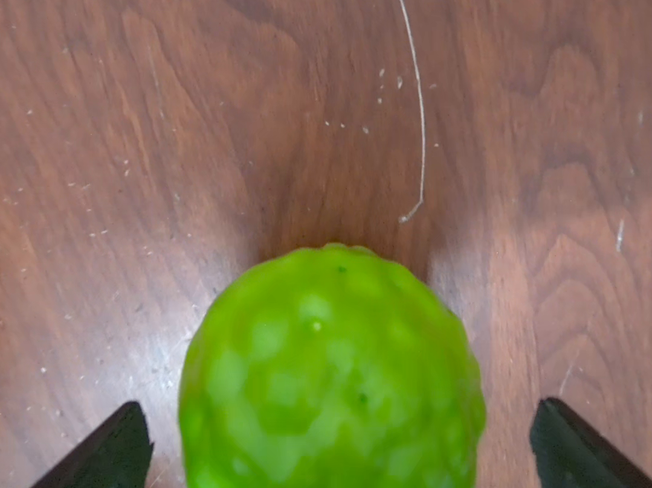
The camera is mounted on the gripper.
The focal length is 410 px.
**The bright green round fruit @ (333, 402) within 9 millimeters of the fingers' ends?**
No.

